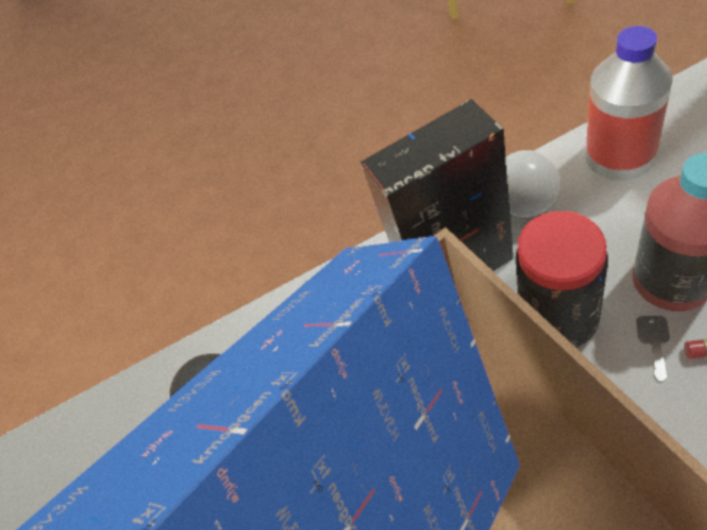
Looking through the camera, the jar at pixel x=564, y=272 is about 0.423 m away.
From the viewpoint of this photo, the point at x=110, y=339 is 1.694 m away.
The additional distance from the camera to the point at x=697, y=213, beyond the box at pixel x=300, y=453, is 0.182 m.
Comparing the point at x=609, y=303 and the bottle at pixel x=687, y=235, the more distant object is the point at x=609, y=303.
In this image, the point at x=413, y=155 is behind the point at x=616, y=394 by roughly 0.072 m.
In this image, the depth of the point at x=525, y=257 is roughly 0.437 m.
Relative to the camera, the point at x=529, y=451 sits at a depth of 0.473 m.
